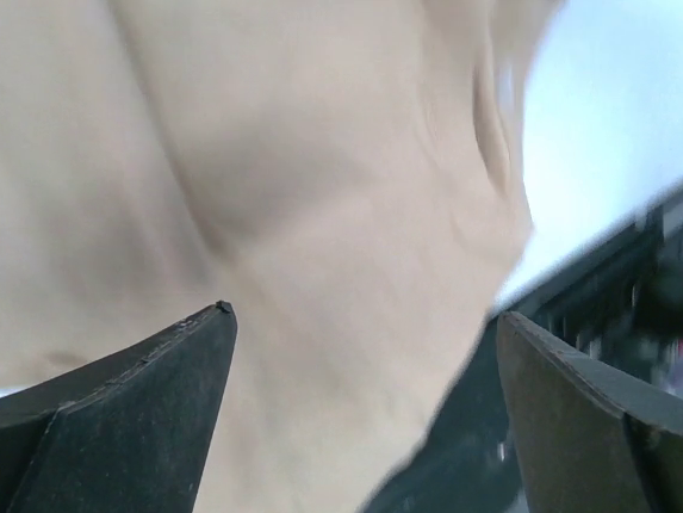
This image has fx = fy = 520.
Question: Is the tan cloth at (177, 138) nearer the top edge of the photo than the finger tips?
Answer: Yes.

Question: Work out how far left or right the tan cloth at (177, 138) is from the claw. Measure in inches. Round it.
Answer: Left 4 in.

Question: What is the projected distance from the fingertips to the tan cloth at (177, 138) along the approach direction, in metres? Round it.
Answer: ~0.12 m.

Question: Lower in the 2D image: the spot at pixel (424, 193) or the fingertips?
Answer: The fingertips.

